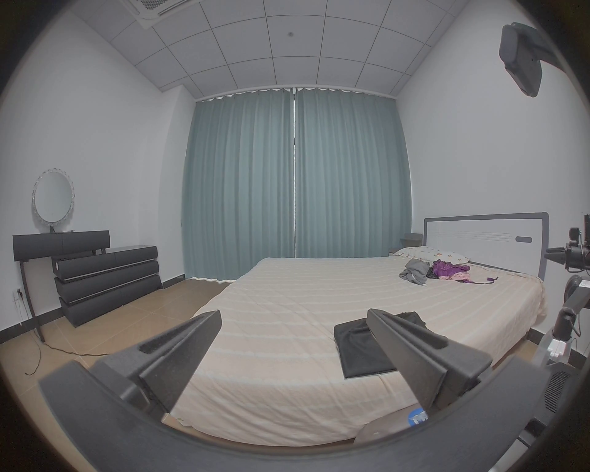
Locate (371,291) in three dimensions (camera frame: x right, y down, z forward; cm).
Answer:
(39.5, 28.1, 74.0)

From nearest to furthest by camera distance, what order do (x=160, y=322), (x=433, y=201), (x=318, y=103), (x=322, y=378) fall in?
(x=322, y=378)
(x=160, y=322)
(x=433, y=201)
(x=318, y=103)

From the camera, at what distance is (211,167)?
6.439ft

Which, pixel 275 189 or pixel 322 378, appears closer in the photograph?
pixel 322 378

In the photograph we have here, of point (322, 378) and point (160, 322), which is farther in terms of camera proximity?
point (160, 322)

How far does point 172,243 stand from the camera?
1812 millimetres

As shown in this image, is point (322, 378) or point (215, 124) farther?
point (215, 124)

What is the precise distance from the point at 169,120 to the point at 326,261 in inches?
106.10

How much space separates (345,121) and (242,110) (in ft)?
4.936

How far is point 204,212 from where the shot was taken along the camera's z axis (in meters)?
1.991

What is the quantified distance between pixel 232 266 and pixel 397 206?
2.403 metres

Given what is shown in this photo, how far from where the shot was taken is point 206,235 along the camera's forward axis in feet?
6.582

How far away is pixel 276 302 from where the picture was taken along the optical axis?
65.3 cm

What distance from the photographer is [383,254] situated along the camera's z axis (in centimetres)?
201.8

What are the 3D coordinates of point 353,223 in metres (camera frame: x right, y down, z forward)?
(0.758, -0.167, 1.974)

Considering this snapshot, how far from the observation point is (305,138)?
6.299 ft

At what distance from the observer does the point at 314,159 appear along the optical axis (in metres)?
1.939

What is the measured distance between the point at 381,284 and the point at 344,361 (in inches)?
25.30

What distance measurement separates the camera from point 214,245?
2.013 metres

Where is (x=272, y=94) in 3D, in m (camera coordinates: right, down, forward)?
(-0.327, -2.138, 1.895)

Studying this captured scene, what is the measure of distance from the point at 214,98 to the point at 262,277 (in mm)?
2896

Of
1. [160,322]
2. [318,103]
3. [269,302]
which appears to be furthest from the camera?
[318,103]

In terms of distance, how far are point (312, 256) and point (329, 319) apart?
1.486 m
